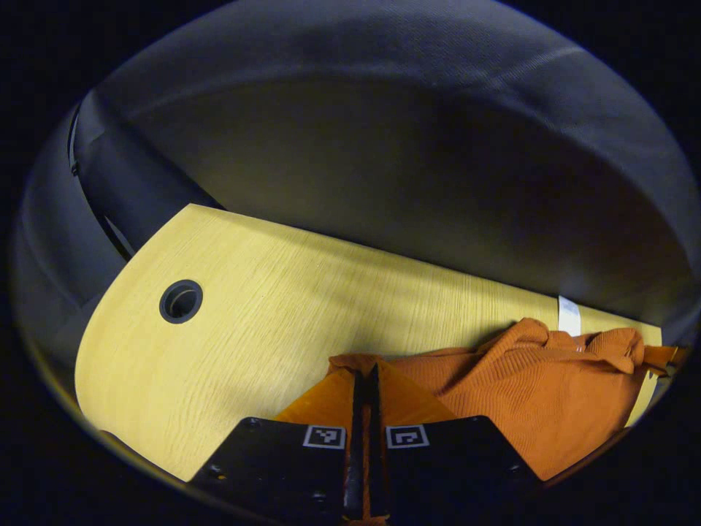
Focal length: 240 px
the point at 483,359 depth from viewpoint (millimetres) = 140
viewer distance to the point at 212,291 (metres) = 0.201
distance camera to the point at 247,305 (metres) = 0.193
